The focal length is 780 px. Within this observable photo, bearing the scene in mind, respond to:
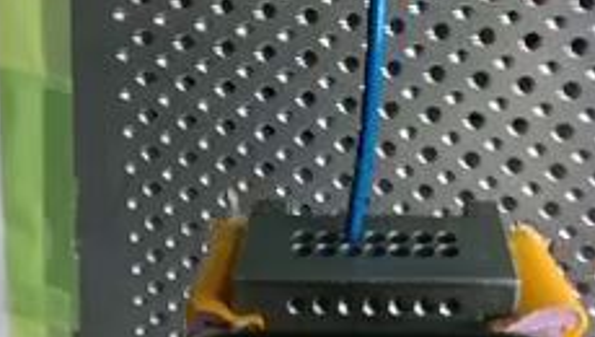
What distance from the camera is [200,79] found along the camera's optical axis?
38.0cm

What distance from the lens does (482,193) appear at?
0.37 metres

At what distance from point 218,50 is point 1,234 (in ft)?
0.57

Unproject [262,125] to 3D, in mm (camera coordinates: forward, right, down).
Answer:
(382, -17, -21)

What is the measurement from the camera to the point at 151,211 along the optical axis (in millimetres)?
419

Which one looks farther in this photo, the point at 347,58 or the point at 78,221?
the point at 78,221

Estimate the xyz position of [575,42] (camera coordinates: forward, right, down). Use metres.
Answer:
(0.332, 0.122, -0.055)

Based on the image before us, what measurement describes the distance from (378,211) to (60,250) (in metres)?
0.18

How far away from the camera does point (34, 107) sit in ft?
1.34

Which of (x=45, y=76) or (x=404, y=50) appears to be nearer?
(x=404, y=50)

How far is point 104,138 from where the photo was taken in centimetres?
40.7

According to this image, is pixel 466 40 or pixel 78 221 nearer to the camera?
pixel 466 40

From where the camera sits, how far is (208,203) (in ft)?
1.34

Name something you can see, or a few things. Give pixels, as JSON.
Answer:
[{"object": "grey connector", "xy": [376, 257]}, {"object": "blue cable", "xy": [376, 11]}]

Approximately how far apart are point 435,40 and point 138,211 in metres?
0.18

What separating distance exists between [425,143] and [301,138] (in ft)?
0.20

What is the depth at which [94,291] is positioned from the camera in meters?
0.45

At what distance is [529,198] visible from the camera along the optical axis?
363 mm
